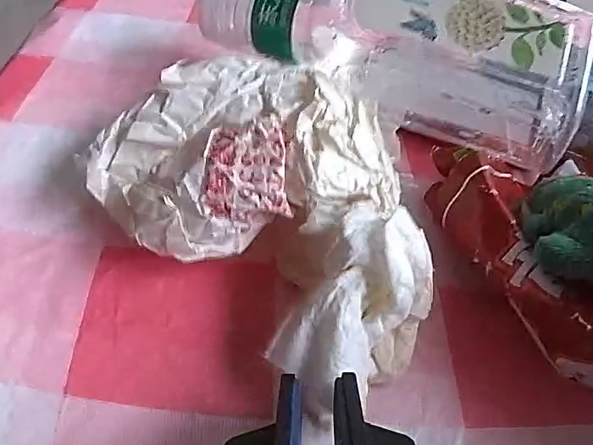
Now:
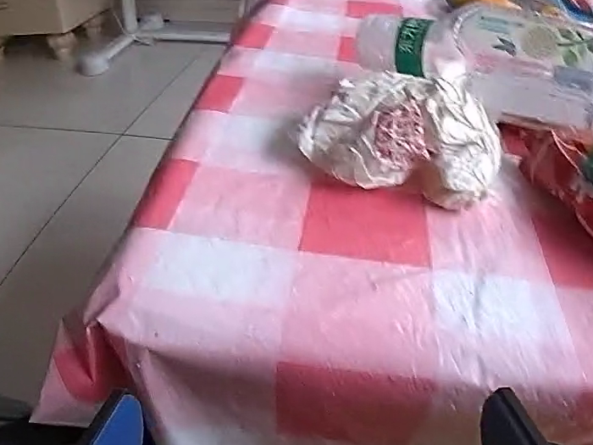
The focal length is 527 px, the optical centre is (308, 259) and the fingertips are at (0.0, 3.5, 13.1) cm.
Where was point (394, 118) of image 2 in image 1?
[240, 147]
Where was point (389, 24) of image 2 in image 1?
out of view
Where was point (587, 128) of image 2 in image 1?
[530, 146]
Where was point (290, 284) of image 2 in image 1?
out of view
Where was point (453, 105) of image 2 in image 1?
[338, 127]
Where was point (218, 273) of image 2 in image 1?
out of view
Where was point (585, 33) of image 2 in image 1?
[539, 11]
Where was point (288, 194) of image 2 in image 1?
[63, 276]
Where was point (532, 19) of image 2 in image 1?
out of view
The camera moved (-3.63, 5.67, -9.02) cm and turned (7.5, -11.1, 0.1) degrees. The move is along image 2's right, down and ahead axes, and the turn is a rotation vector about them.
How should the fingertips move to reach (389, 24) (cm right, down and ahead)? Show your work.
Match in image 1: out of view, so can't triangulate
Estimated depth ~ 30.2 cm
Right of the camera ~ 5.0 cm
Down from the camera ~ -14.7 cm
Offset = (right, down, depth) - fingertips = (5.0, -14.7, 30.2) - (0.0, 3.5, 13.1) = (5.0, -18.2, 17.1) cm
Between the fingers? no
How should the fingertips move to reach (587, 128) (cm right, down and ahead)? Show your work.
Match in image 1: (530, 146)
Lens distortion: too large to triangulate
Estimated depth ~ 26.9 cm
Right of the camera ~ 16.2 cm
Down from the camera ~ -7.6 cm
Offset = (right, down, depth) - fingertips = (16.2, -7.6, 26.9) - (0.0, 3.5, 13.1) = (16.2, -11.1, 13.8) cm
Between the fingers? no
